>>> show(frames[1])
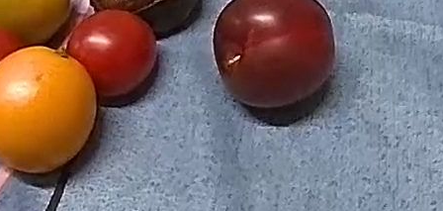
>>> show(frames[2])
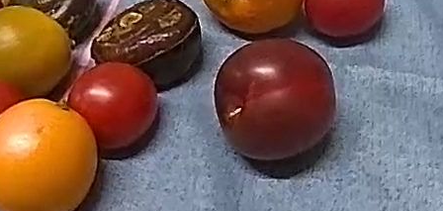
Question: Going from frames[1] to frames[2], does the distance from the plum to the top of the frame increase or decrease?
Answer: increase

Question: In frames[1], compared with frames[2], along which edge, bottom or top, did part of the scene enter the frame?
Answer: bottom

